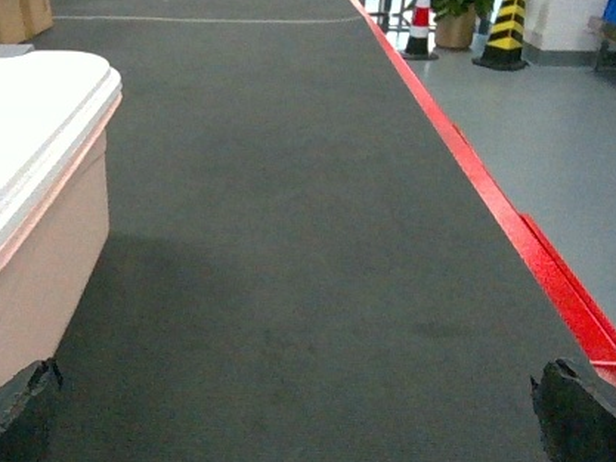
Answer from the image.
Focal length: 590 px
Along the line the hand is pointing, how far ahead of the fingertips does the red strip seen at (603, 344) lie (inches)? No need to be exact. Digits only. 11
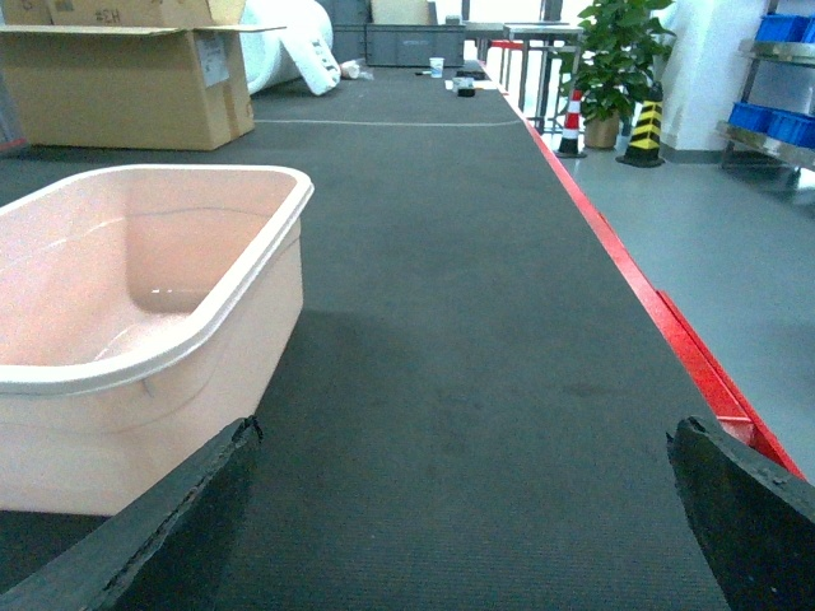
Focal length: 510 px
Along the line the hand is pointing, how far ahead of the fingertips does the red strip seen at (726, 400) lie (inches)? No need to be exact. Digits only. 11
